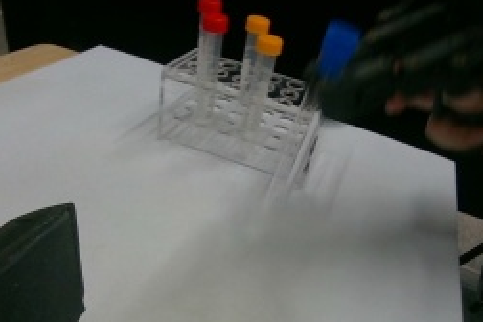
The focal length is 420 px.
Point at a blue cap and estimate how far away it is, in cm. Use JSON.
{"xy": [342, 39], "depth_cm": 20.0}
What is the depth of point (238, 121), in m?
0.415
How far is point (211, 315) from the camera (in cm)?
26.5
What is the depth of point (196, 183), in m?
0.373
